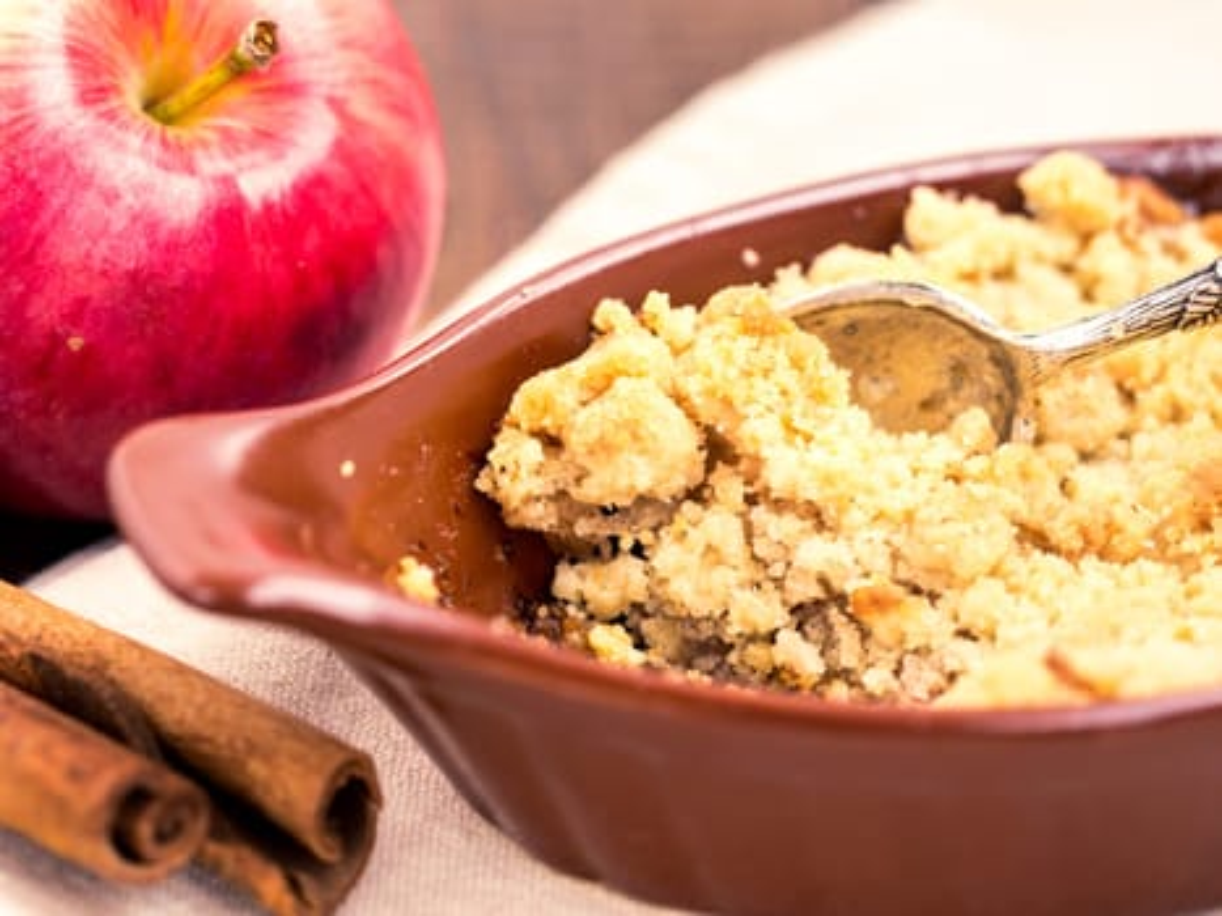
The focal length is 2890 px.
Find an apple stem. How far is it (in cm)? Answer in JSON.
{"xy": [221, 71], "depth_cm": 37.9}
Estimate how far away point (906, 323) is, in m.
0.363
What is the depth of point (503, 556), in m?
0.348
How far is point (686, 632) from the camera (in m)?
0.341
